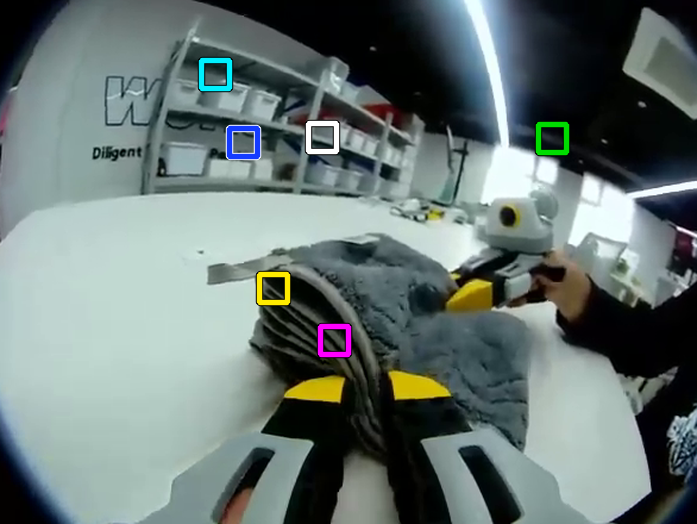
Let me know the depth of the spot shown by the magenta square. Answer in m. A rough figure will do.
Estimated at 0.1 m.
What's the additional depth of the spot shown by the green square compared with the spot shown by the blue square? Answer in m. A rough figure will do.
The gap is 0.9 m.
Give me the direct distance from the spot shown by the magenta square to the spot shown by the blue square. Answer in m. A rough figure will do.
It's about 2.9 m.
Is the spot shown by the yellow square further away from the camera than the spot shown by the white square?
No
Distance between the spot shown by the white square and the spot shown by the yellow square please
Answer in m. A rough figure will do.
I'd say 2.7 m.
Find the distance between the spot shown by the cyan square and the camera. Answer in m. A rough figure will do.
Somewhere near 1.7 m.
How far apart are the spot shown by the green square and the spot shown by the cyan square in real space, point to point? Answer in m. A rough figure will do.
That's roughly 5.6 m.
